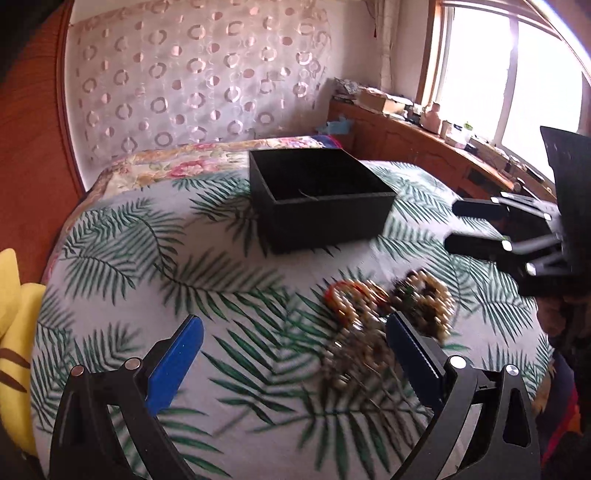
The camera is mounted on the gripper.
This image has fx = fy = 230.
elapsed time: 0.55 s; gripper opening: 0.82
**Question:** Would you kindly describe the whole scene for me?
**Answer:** A table or bed covered in a white cloth with green leaves holds an open black box and a heap of beads. Black gripper jaws with blue pads reach in from the bottom, and another black gripper is at the right. Behind are a wooden cabinet, a bright window and a pale wall patterned with circles.

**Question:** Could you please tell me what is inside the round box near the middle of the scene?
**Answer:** The box is rectangular, and looks empty.

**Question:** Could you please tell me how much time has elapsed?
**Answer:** The elapsed time is 0.55 s.

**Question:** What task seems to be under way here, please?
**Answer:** Someone seems to be using grippers to put a pile of beaded jewellery into a container.

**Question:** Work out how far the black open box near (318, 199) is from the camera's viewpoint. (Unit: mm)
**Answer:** 177 millimeters.

